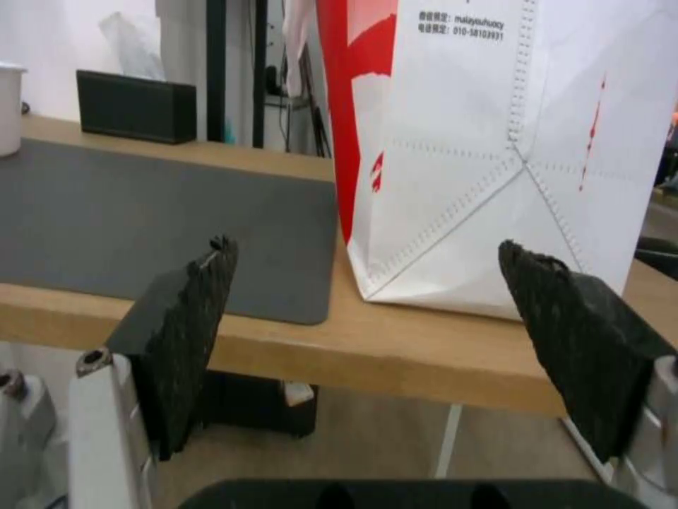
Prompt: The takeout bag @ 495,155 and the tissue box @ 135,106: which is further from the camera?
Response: When the takeout bag @ 495,155 and the tissue box @ 135,106 are compared by camera distance, the farther is the tissue box.

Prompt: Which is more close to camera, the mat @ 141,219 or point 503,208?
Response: Between the mat @ 141,219 and point 503,208, the lens is nearest to point 503,208.

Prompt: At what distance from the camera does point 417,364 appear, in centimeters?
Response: Point 417,364 sits 22.0 centimeters from the camera.

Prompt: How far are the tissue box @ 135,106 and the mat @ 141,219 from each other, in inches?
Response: distance from the tissue box @ 135,106 to the mat @ 141,219 is roughly 18.7 inches

